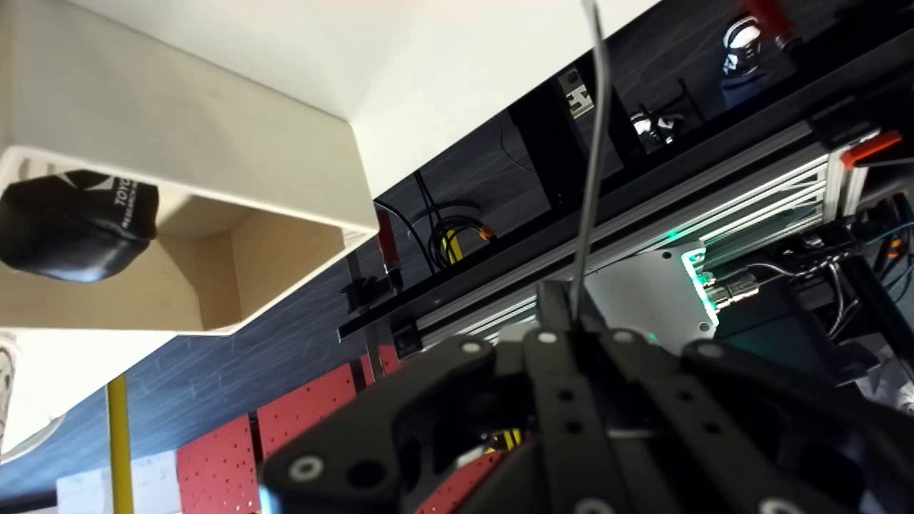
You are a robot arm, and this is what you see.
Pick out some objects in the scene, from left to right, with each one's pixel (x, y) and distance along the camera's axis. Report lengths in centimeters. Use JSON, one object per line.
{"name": "yellow pole", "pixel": [120, 452], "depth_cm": 188.5}
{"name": "red perforated panel", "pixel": [216, 475], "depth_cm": 465.8}
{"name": "beige storage bin", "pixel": [262, 190], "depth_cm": 19.5}
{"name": "red perforated panel", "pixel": [283, 418], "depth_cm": 438.8}
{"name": "red perforated panel", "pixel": [390, 364], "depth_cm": 67.6}

